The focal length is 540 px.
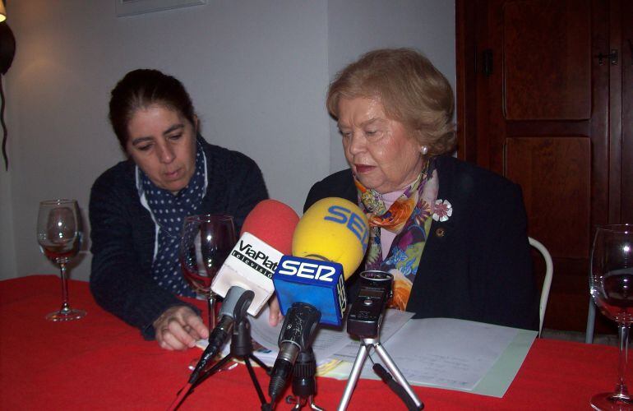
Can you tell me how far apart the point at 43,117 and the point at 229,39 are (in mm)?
1362

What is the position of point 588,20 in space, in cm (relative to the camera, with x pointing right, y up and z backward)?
(160, 109, -318)

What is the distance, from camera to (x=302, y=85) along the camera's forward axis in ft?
7.52

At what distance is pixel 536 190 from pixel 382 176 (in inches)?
82.5

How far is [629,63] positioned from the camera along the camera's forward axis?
10.3 feet

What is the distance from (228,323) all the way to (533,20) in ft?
10.5

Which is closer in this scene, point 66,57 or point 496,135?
point 66,57

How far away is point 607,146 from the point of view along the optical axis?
3.26m

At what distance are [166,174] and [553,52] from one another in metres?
2.60

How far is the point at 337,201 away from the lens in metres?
0.90

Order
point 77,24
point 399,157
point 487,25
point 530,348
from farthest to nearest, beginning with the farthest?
point 487,25 → point 77,24 → point 399,157 → point 530,348

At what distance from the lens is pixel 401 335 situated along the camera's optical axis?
1.09 m

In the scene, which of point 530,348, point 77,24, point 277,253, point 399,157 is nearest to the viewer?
point 277,253

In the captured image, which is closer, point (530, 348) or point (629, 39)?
point (530, 348)

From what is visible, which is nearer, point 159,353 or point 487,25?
point 159,353

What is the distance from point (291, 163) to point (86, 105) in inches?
51.9

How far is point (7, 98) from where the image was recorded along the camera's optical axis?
320cm

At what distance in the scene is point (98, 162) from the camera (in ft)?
9.70

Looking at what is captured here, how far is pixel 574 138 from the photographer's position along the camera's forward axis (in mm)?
3312

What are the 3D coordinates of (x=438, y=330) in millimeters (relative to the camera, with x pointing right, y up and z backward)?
(253, -258, -1116)

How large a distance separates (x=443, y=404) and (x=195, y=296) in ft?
3.70

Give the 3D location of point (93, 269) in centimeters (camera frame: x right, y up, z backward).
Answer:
(-62, -18, -150)

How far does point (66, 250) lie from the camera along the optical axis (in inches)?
56.1
